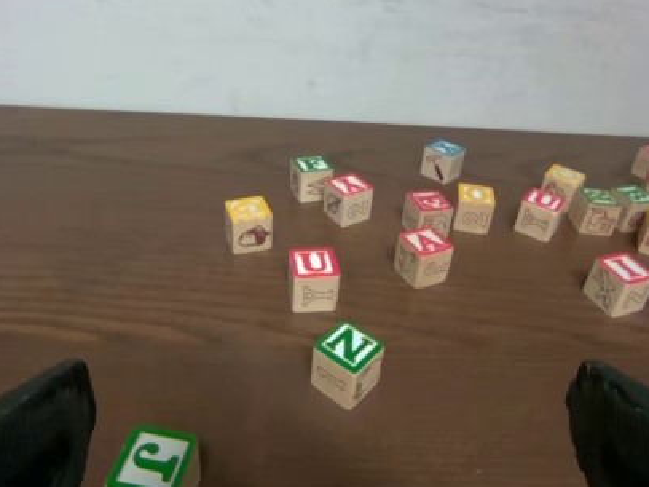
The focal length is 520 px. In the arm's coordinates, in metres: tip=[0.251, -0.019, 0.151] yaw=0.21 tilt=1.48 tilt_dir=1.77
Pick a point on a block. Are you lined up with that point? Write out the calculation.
Block: at (346, 350)
Going straight down, the gripper lands: below the image
Gap right in the image ≈ 0.022 m
Gap up in the image ≈ 0.133 m
Image right, in the arm's axes = (cos(yaw), sin(yaw)) = (cos(0.21), sin(0.21)) = (0.978, 0.208)
Image up, in the arm's axes = (-sin(yaw), cos(yaw)) = (-0.208, 0.978)
Move = gap right × image right + gap up × image up = 0.022 × (0.978, 0.208) + 0.133 × (-0.208, 0.978) = (-0.006, 0.135) m
Target = tip + move = (0.251, -0.019) + (-0.006, 0.135) = (0.245, 0.116) m
Distance to move = √((-0.006)² + 0.135²) = 0.135 m
Lined up (within 0.02 m)? 0.135 ≥ 0.02, so no
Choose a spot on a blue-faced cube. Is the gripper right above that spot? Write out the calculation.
Blue-faced cube: at (442, 152)
Going straight down, the gripper lands: below the image
Gap right in the image ≈ 0.122 m
Gap up in the image ≈ 0.388 m
Image right, in the arm's axes = (cos(yaw), sin(yaw)) = (cos(0.21), sin(0.21)) = (0.978, 0.208)
Image up, in the arm's axes = (-sin(yaw), cos(yaw)) = (-0.208, 0.978)
Move = gap right × image right + gap up × image up = 0.122 × (0.978, 0.208) + 0.388 × (-0.208, 0.978) = (0.039, 0.405) m
Target = tip + move = (0.251, -0.019) + (0.039, 0.405) = (0.290, 0.386) m
Distance to move = √(0.039² + 0.405²) = 0.407 m
Lined up (within 0.02 m)? 0.407 ≥ 0.02, so no
